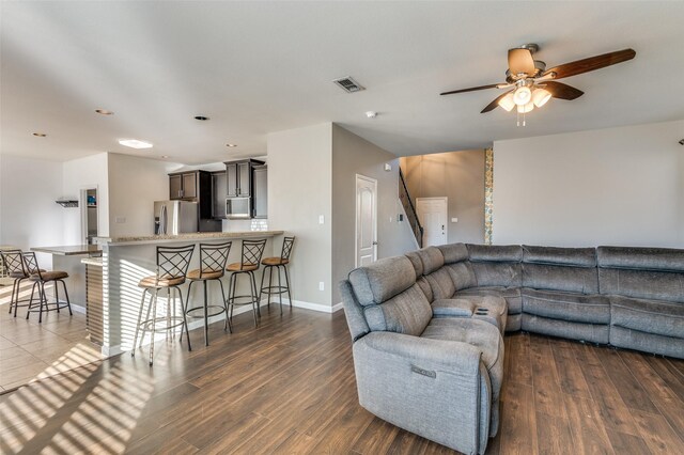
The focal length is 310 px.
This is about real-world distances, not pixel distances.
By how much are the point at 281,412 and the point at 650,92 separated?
16.0ft

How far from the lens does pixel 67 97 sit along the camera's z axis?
351 centimetres

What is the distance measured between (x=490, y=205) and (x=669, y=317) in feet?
11.4

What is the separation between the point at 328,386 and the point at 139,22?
9.95 ft

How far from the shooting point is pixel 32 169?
704 centimetres

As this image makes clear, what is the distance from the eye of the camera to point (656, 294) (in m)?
3.30

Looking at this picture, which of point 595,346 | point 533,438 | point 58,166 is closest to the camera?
point 533,438

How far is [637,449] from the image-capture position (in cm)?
181

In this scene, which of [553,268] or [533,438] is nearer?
[533,438]

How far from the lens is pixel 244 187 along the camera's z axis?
656cm

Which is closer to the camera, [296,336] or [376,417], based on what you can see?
[376,417]

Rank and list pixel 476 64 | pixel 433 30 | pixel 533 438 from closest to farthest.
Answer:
pixel 533 438, pixel 433 30, pixel 476 64

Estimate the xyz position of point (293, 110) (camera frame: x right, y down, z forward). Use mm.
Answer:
(-615, -1480, 3959)

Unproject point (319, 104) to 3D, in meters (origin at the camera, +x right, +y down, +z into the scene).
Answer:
(-0.27, -1.47, 3.73)

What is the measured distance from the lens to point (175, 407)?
2.23m

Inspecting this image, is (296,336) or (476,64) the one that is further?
(296,336)

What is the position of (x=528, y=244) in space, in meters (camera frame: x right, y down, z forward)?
(3.24, 0.29, 5.43)

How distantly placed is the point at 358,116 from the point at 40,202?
7.73 meters

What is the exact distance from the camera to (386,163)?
6453 millimetres

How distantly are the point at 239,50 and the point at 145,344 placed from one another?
121 inches

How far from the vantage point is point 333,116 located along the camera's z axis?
421 centimetres

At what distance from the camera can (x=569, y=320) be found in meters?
3.42

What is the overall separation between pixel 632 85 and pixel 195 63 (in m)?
4.36
